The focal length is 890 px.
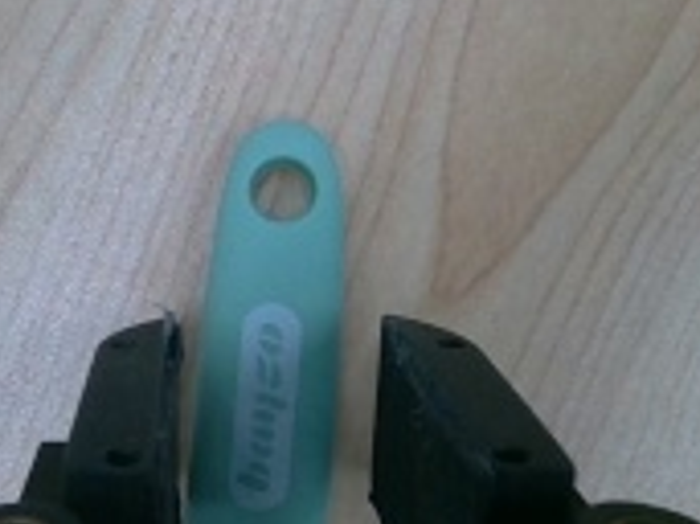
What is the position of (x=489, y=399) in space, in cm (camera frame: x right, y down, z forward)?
(1.2, 1.2, 8.0)

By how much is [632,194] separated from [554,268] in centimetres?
1.3

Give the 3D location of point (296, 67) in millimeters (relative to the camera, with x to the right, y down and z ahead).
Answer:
(-7, -24, 113)

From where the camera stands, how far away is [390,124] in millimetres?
114

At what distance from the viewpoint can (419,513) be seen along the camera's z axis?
8.2 centimetres

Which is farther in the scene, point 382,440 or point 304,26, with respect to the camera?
point 304,26

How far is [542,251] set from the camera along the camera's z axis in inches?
4.56

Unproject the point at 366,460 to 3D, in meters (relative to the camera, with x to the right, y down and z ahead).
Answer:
(0.002, 0.024, 0.108)

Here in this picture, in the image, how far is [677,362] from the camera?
117mm

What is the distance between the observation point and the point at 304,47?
0.113 m

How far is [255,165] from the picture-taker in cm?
10.9

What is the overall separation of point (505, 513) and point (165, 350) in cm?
3.6

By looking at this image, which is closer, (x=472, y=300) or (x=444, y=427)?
(x=444, y=427)

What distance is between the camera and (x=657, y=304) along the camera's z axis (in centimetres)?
11.7

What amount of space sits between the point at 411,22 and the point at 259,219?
3.1 cm

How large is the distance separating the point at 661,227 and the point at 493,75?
28mm

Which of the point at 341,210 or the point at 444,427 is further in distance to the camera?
the point at 341,210

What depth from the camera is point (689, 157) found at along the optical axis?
0.390 ft

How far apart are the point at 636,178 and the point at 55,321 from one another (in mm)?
74

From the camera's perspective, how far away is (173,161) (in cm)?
11.0

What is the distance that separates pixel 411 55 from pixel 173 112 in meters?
0.030
